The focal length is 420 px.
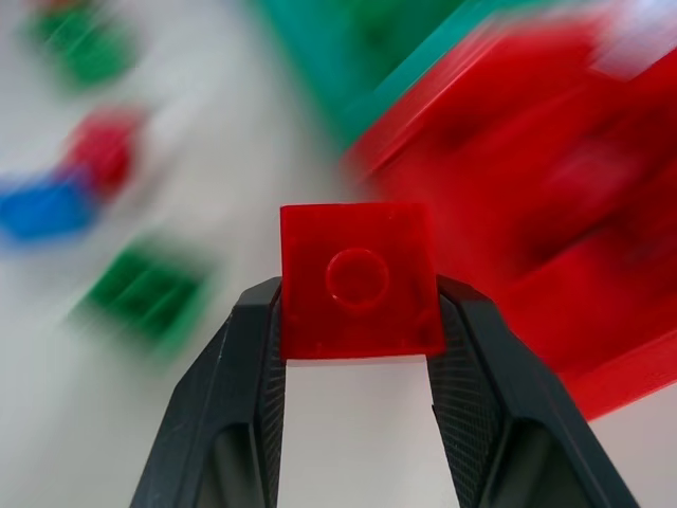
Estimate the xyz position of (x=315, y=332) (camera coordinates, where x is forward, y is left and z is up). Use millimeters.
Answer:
(82, 3, -16)

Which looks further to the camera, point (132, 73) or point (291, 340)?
point (132, 73)

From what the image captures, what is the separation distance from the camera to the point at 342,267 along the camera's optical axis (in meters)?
0.085

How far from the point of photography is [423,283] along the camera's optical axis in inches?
3.31

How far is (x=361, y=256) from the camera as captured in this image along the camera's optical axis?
0.085 m

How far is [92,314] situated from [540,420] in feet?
0.477

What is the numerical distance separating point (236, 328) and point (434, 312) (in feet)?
0.125

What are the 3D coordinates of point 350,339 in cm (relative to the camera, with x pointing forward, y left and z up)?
(8.2, -0.4, -1.7)

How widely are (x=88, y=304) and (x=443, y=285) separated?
0.132 meters

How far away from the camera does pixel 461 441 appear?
2.86 inches

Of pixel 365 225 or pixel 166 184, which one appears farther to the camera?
pixel 166 184

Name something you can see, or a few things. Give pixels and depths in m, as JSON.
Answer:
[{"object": "red block", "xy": [360, 279], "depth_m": 0.085}]

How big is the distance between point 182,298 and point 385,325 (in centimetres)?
9.6

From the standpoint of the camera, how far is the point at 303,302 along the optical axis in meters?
0.084

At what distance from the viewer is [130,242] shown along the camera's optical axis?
177 millimetres

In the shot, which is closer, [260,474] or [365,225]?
[260,474]

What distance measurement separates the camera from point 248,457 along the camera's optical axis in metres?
0.061

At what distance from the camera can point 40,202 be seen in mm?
164
